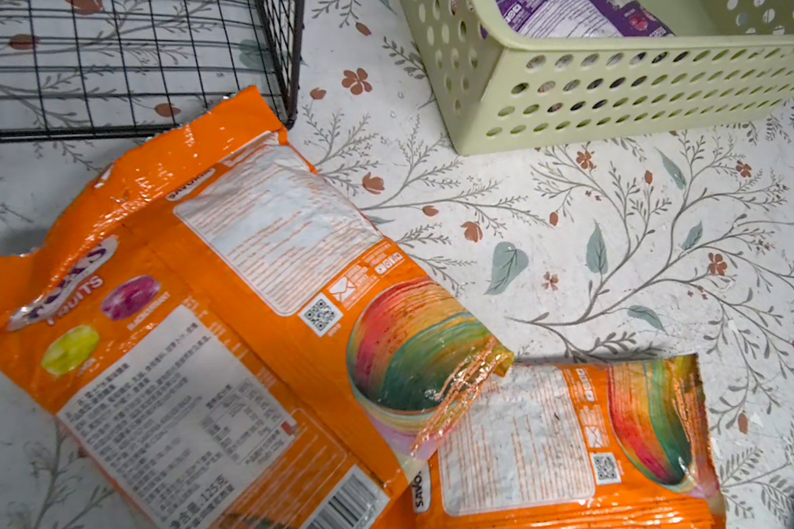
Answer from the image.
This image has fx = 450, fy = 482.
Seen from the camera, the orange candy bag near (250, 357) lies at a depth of 16.1 cm.
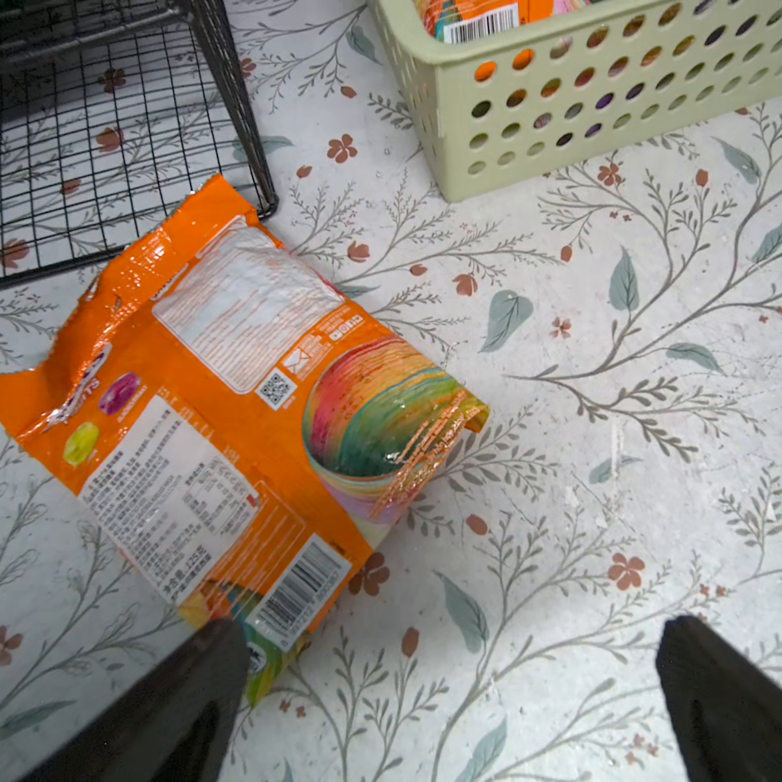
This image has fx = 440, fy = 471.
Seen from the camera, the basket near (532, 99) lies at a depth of 17.6 cm.
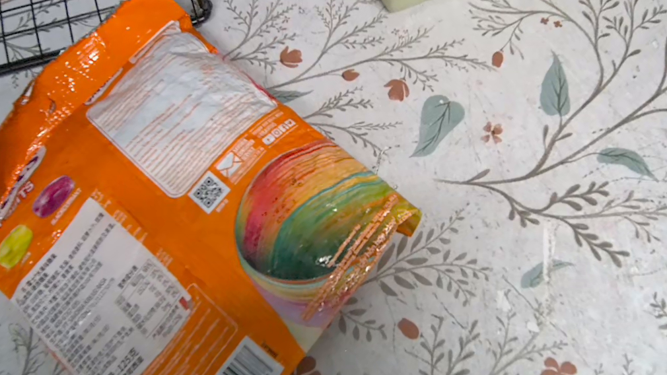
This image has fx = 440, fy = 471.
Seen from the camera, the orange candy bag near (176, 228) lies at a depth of 16.8 cm.
